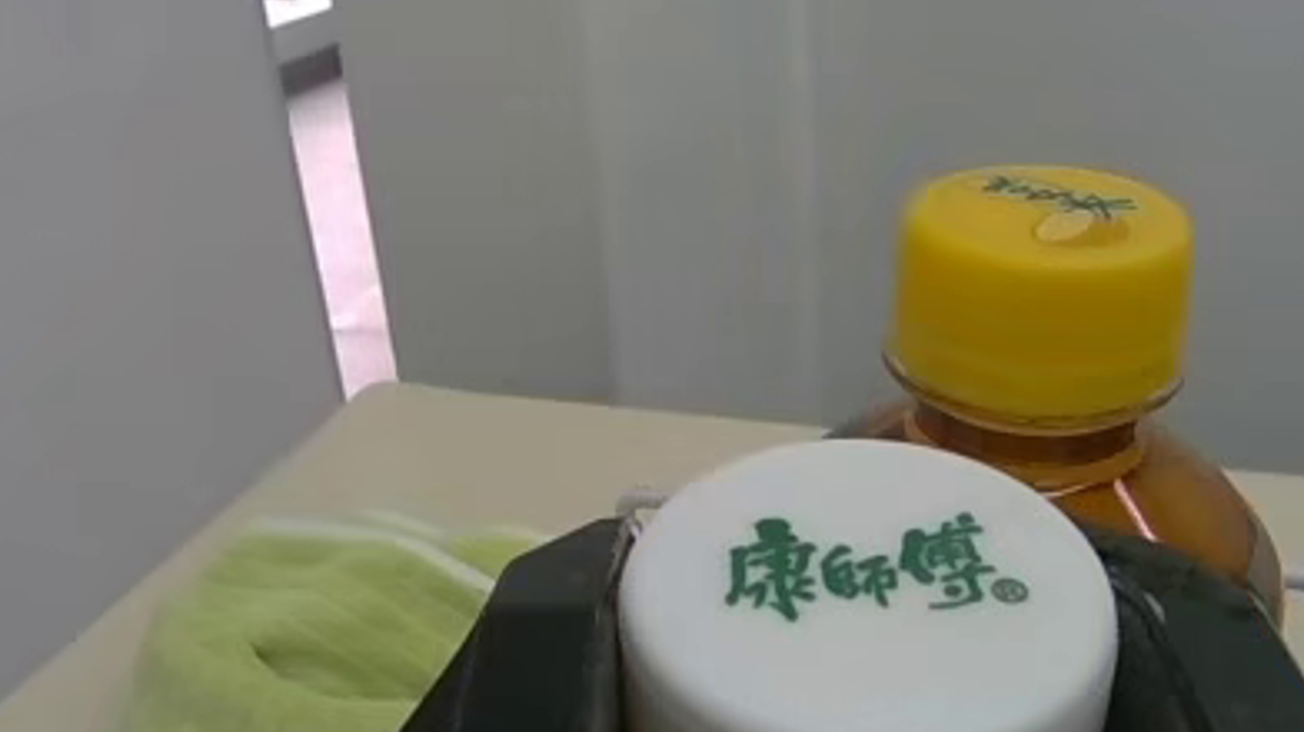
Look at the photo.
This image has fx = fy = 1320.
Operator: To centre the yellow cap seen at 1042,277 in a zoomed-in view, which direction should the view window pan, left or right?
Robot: right
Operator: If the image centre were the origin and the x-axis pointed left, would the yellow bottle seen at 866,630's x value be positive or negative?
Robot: negative
